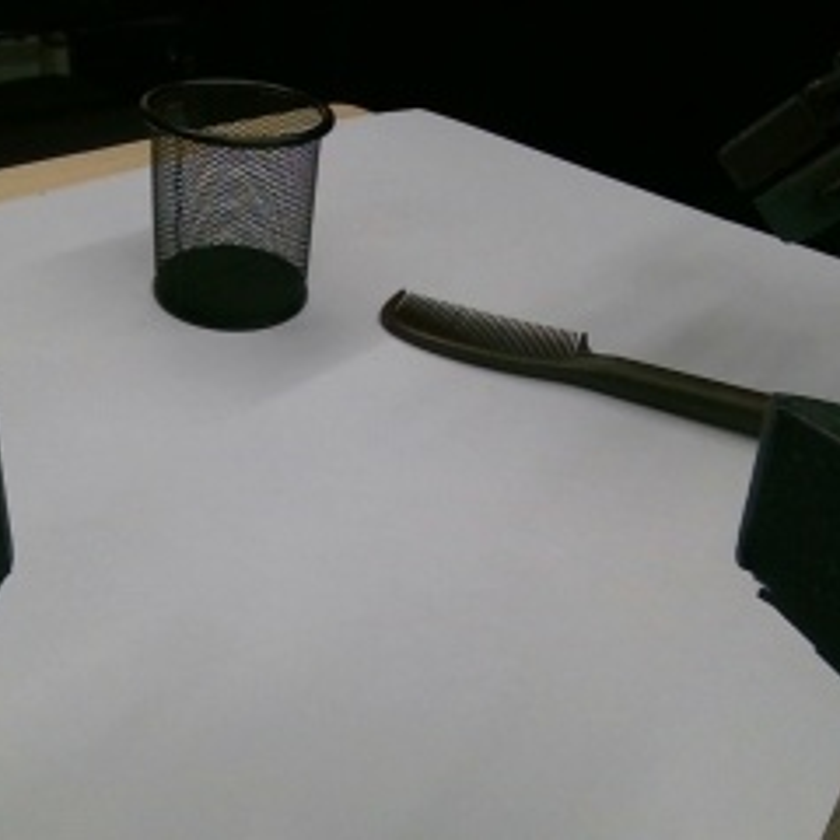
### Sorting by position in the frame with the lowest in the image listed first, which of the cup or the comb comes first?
The comb

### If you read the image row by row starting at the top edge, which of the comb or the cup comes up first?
The cup

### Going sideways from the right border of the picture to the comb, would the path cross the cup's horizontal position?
No

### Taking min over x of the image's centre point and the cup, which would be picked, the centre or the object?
The object

